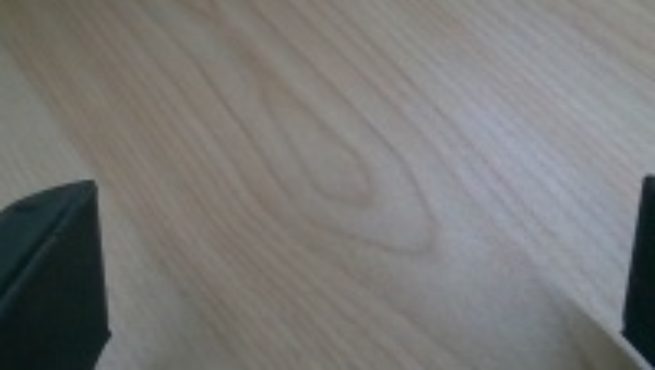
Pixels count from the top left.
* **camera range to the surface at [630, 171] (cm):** 12.4
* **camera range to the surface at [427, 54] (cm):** 13.9
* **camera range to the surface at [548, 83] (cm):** 13.4
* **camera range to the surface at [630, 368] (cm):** 10.7
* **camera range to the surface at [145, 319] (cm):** 11.3
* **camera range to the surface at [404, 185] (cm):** 12.4
